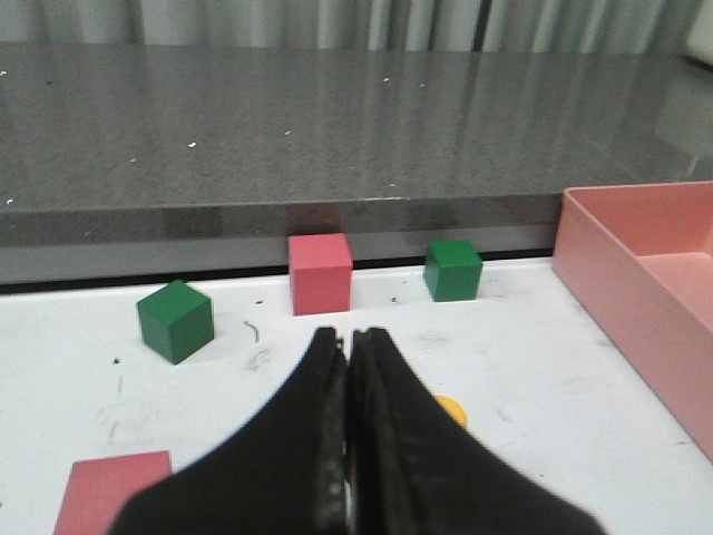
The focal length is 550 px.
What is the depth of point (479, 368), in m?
0.518
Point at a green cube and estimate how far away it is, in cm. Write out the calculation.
Pixel: (176, 312)
Opposite edges: (144, 342), (209, 298)
Size in the image = √((209 − 144)² + (342 − 298)²) = 78 px
Physical size ≈ 7.4 cm
Distance = focal length × physical size / size in the image = 550 × 7.4 / 78 = 52.2 cm
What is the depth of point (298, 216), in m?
0.588
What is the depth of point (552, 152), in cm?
73.2
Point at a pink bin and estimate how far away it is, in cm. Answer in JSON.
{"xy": [650, 320], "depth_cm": 49.0}
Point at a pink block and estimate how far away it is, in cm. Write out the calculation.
Pixel: (320, 256)
Opposite edges: (319, 235), (323, 312)
Size in the image = √((323 − 319)² + (312 − 235)²) = 77 px
Physical size ≈ 8.1 cm
Distance = focal length × physical size / size in the image = 550 × 8.1 / 77 = 57.9 cm
